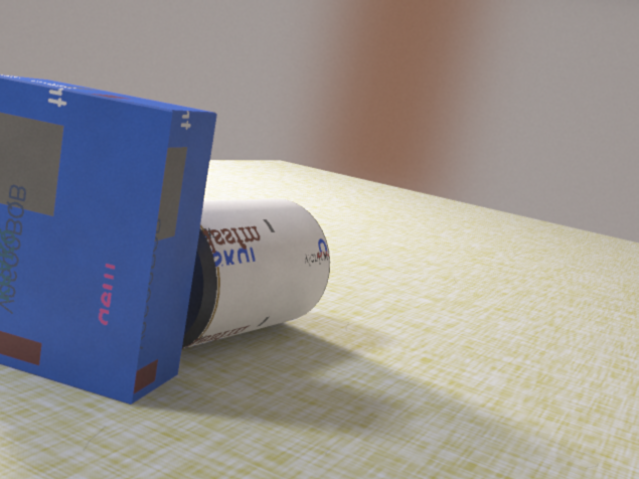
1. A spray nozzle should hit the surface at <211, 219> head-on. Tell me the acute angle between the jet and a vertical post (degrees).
27 degrees
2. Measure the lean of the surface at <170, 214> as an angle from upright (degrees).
0 degrees
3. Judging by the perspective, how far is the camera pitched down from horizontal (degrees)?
11 degrees
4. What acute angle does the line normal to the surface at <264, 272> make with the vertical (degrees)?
76 degrees
